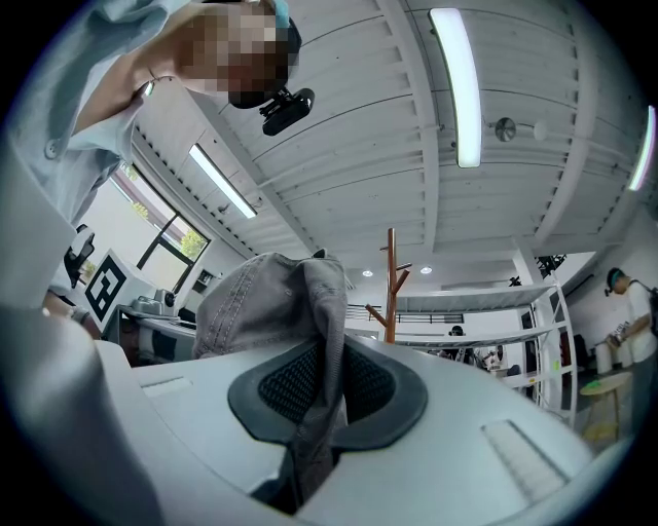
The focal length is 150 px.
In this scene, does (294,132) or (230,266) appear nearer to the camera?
(294,132)

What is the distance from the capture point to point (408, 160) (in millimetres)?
1333

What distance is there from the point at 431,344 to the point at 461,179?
1843mm

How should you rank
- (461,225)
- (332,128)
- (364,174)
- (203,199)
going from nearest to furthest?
(332,128), (364,174), (461,225), (203,199)

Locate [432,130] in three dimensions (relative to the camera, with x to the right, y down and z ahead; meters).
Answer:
(0.820, -1.038, 0.890)

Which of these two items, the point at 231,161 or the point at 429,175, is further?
the point at 231,161

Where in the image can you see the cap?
[262,304]

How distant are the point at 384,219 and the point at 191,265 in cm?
399.1

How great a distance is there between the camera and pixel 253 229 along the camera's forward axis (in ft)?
9.877

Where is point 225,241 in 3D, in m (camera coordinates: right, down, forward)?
(-2.500, -0.443, 3.314)

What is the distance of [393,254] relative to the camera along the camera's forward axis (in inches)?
23.12

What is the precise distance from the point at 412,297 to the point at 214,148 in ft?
10.214

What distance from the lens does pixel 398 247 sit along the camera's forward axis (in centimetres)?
244.4

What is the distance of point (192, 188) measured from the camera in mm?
2292

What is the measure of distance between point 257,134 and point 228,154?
456mm

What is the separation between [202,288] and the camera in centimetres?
248.6

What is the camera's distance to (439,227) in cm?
191.4

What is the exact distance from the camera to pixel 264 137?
143.4cm
